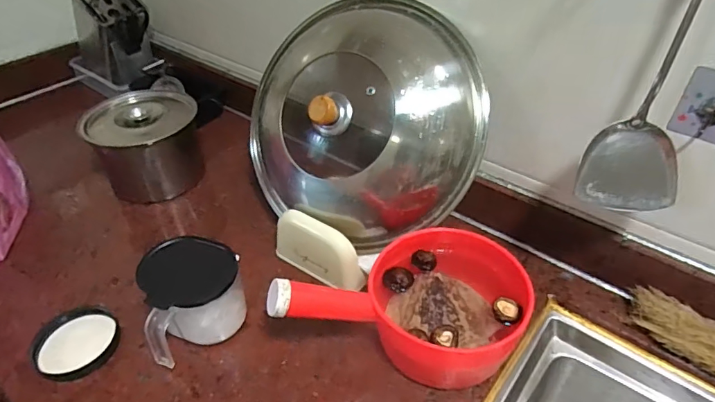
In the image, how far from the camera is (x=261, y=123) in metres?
0.67

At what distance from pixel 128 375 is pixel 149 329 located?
3.02 inches

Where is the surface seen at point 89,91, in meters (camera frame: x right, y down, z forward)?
(-0.653, -0.265, 1.122)

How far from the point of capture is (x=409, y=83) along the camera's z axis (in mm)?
547

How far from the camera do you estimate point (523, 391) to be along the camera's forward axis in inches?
21.56

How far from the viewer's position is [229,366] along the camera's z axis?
1.763ft

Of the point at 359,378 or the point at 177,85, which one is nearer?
the point at 359,378

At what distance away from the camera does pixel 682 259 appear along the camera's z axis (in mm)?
549

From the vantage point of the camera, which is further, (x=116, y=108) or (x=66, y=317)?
(x=116, y=108)

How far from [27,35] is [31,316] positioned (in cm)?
75.1

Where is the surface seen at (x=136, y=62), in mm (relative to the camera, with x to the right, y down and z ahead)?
(-509, -319, 1065)

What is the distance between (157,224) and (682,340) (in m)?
0.75

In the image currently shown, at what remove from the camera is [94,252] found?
0.69 metres

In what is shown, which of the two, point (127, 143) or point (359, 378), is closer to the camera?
point (359, 378)

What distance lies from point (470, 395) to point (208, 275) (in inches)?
12.54

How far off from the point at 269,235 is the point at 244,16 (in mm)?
786

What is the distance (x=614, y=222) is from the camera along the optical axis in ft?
1.92

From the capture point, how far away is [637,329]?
1.863ft

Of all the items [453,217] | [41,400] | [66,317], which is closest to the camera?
[41,400]

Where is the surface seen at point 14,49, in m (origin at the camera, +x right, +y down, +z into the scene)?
(-0.767, -0.339, 1.032)

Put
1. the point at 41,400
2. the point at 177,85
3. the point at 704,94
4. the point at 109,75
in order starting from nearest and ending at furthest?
the point at 704,94, the point at 41,400, the point at 177,85, the point at 109,75

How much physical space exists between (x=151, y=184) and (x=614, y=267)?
713mm

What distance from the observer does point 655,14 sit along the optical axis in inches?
17.47
